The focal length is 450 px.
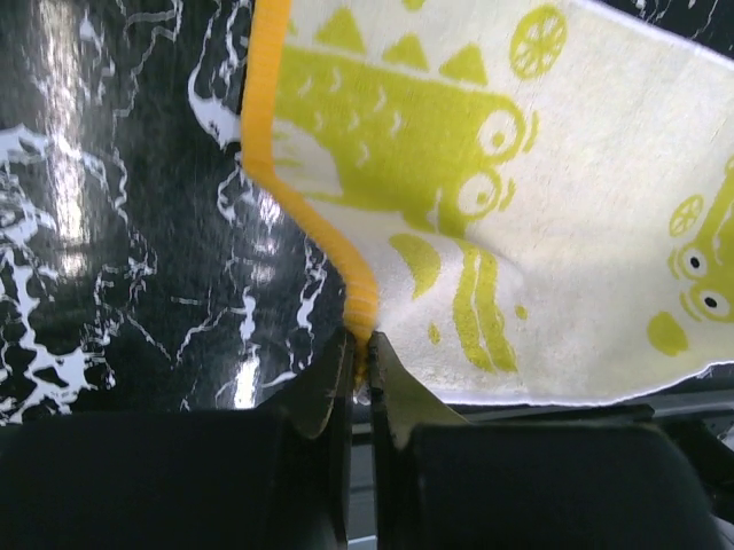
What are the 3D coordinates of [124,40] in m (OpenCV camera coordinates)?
(-0.095, -0.092, 0.171)

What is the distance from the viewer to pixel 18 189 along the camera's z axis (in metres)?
0.184

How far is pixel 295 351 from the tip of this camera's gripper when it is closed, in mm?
137

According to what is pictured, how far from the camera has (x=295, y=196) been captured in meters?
0.209

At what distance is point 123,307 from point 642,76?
31.8 cm

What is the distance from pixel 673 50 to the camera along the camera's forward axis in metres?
0.260

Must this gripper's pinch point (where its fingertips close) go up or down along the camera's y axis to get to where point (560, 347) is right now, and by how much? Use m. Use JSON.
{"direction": "down", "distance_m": 0.027}

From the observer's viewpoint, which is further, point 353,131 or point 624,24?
point 624,24

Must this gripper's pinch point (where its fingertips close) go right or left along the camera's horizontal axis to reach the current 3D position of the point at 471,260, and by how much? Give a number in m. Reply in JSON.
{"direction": "right", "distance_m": 0.061}

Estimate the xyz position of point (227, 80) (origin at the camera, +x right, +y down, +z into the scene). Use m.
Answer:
(-0.060, -0.085, 0.190)

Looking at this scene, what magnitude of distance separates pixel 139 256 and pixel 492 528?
222 mm

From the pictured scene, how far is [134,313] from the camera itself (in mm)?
228

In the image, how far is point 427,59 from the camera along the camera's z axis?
21.2cm

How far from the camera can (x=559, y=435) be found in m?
0.033

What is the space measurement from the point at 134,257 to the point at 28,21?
99 millimetres

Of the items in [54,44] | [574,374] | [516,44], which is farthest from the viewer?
[574,374]

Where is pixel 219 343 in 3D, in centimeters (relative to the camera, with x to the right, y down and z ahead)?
(-8.5, 3.7, 25.5)

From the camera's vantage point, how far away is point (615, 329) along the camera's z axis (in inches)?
12.85

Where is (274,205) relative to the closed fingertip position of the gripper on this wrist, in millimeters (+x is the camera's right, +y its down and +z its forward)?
(-46, -56, 76)

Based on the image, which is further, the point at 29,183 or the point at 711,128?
the point at 711,128

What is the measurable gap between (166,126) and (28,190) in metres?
0.063

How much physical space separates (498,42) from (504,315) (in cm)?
14.9

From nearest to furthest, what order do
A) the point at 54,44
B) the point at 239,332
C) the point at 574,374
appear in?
the point at 54,44 < the point at 239,332 < the point at 574,374

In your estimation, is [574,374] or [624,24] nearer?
[624,24]

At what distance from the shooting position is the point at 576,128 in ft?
0.858

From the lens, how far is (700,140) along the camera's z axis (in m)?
0.301

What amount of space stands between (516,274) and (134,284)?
22.3cm
